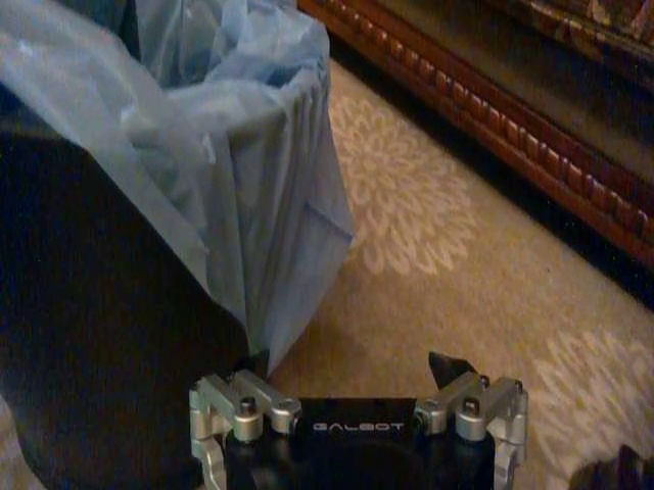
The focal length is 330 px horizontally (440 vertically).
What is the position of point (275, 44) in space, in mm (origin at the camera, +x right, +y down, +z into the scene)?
(-32, -90, 191)

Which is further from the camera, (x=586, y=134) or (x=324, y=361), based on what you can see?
(x=586, y=134)

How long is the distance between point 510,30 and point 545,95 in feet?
0.348

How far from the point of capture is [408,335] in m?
0.458

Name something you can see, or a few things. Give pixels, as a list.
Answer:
- bag [266, 204]
- bin [92, 307]

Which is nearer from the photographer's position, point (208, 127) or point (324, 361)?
point (208, 127)

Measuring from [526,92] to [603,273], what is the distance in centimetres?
31.4

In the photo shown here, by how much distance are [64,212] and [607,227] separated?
2.380 ft

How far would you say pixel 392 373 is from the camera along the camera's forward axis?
1.380ft

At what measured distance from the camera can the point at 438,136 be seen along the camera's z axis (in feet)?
2.647

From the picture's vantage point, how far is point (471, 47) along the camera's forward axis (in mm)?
634

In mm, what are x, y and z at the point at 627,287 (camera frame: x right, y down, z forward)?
(582, 52, 645)

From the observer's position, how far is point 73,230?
137mm

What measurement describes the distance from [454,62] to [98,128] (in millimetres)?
678

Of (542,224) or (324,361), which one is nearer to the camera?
(324,361)

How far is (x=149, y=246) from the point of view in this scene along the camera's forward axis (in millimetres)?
148

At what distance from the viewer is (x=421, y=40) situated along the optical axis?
684mm

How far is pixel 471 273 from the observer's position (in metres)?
0.559
